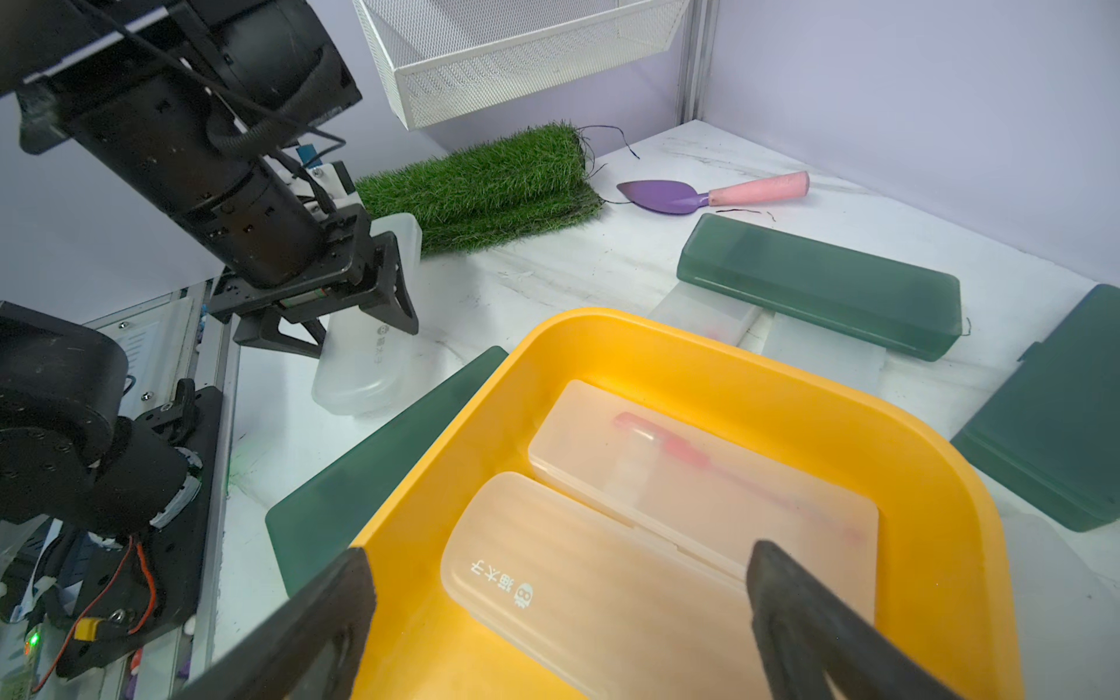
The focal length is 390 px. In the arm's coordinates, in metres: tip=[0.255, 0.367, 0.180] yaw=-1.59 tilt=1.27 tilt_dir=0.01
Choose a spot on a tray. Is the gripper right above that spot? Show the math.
Tray: pixel (666, 339)
Spot straight below the gripper: (580, 670)
Error right in the picture ≈ 0.066 m
Error up in the picture ≈ 0.154 m
Picture right, in the arm's axes = (cos(yaw), sin(yaw)) = (cos(-1.59), sin(-1.59)) = (-0.019, -1.000)
Picture up, in the arm's axes = (-sin(yaw), cos(yaw)) = (1.000, -0.019)
Move = error right * picture right + error up * picture up = 0.066 * (-0.019, -1.000) + 0.154 * (1.000, -0.019) = (0.153, -0.069) m
Goal = tip + move = (0.255, 0.367) + (0.153, -0.069) = (0.408, 0.298) m
Distance to move = sqrt(0.153^2 + (-0.069)^2) = 0.168 m
Lined up (within 0.02 m)? 0.168 >= 0.02, so no
